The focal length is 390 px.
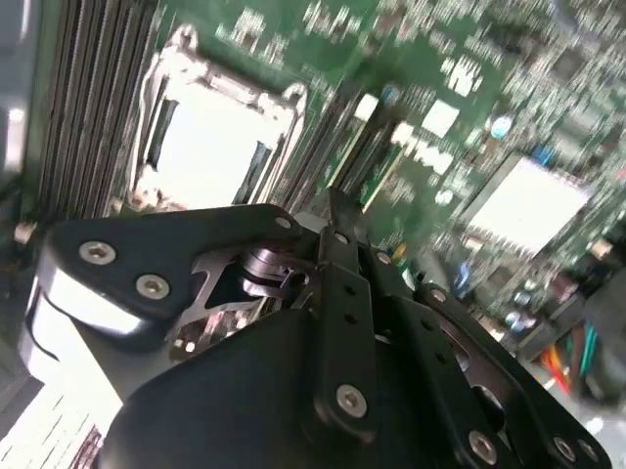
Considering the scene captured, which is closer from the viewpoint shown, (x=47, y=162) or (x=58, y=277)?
(x=58, y=277)

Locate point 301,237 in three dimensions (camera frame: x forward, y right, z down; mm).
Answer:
(127, -3, 2)

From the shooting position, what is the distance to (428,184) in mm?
205

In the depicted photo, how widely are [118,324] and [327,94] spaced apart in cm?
14.8

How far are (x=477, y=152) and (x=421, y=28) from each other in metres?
0.066

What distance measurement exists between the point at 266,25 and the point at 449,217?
135mm

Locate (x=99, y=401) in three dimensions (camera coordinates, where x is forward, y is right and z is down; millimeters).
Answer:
(69, -38, 31)

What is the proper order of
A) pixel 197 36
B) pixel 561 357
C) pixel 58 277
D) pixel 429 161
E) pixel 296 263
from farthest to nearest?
pixel 561 357 > pixel 429 161 > pixel 197 36 > pixel 296 263 > pixel 58 277

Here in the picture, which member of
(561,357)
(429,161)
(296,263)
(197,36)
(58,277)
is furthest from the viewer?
(561,357)

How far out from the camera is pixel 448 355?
8.9 cm

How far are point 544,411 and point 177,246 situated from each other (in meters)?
0.093

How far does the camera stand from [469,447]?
6.4 centimetres

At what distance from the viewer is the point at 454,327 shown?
0.113 metres

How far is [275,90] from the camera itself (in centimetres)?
18.5

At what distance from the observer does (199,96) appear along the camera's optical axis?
18.3 cm

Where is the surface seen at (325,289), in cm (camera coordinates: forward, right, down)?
(9.2, 0.3, 1.4)

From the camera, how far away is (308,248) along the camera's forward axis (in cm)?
12.5

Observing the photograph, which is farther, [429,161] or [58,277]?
[429,161]

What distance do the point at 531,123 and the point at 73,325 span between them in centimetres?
20.2

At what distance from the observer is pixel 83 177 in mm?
213

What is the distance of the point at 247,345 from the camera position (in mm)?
77

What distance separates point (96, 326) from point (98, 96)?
0.524 ft

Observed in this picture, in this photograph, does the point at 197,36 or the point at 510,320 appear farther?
the point at 510,320
